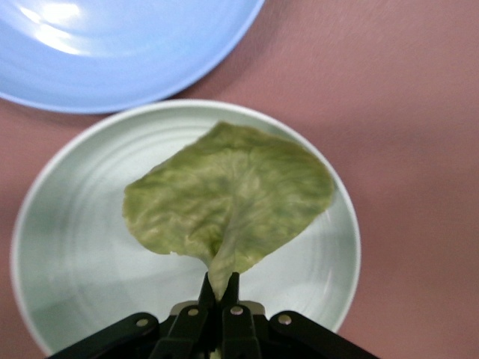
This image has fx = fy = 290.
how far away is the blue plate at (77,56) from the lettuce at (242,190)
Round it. 0.12 m
